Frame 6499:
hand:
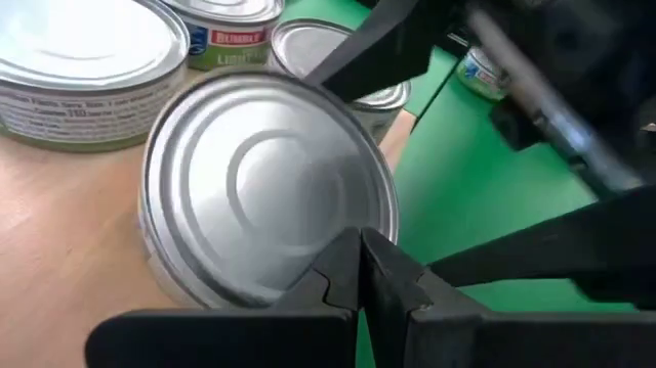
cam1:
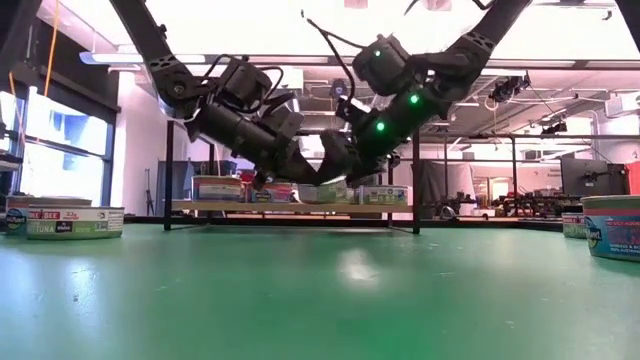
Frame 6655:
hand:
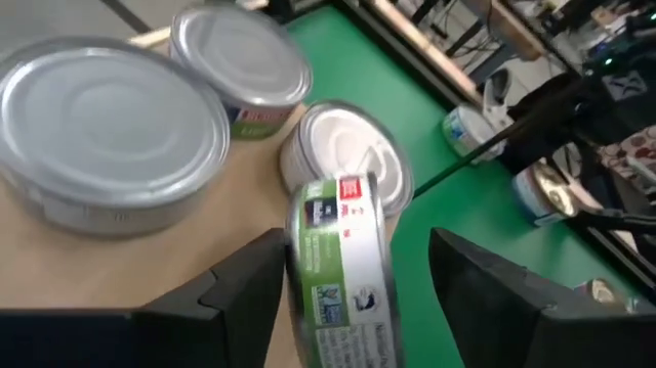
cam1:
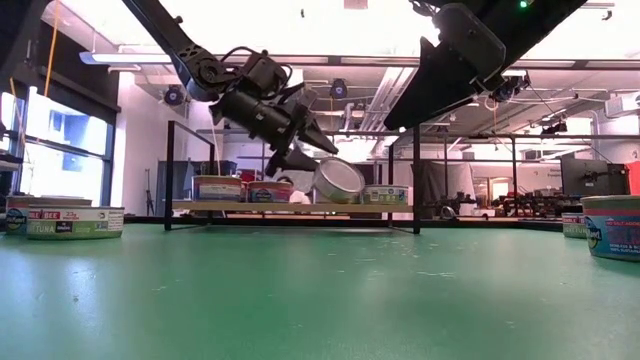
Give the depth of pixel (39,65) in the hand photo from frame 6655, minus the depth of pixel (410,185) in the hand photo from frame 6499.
-10.9 cm.
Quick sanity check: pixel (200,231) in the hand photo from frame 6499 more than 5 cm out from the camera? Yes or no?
Yes.
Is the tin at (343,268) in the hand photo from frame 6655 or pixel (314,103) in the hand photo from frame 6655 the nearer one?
The tin at (343,268) in the hand photo from frame 6655.
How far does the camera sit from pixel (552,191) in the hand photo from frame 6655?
44.7 cm.
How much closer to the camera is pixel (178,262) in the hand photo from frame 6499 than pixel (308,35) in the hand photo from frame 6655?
29.0 cm.
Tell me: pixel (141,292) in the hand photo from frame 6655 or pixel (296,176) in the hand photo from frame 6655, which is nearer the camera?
Pixel (141,292) in the hand photo from frame 6655.
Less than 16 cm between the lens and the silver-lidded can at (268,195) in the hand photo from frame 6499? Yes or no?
Yes.
